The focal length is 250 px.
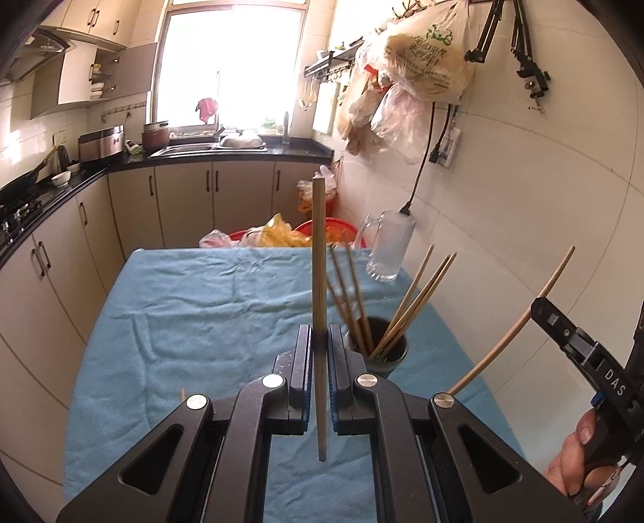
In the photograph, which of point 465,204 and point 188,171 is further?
point 188,171

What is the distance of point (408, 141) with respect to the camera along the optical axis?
63.8cm

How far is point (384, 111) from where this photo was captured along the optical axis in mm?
600

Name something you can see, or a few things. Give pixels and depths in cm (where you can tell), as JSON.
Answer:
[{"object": "glass mug", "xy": [388, 245]}, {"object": "blue cloth", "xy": [201, 306], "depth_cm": 41.5}, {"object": "dark cup", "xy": [392, 353], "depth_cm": 31.3}, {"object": "wooden chopstick", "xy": [318, 258], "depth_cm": 11.3}]

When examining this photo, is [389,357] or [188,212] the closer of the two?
[389,357]

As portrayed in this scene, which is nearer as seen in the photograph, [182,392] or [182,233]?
[182,392]

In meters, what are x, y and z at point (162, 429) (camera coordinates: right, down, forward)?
(-0.045, 0.046, 0.048)

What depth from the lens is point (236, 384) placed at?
30.9cm

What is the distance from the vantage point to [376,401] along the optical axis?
68mm

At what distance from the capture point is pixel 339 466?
233 millimetres

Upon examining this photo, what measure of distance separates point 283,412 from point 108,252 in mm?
1705

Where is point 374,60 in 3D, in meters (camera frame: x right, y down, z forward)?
(0.145, -0.546, 0.470)

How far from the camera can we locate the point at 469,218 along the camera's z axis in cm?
53.1

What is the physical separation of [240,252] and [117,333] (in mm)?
343

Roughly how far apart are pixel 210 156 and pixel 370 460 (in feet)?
4.84

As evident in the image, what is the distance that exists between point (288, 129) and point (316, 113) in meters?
0.26

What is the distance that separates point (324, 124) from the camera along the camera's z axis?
1403 mm

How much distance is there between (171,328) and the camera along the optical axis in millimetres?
359
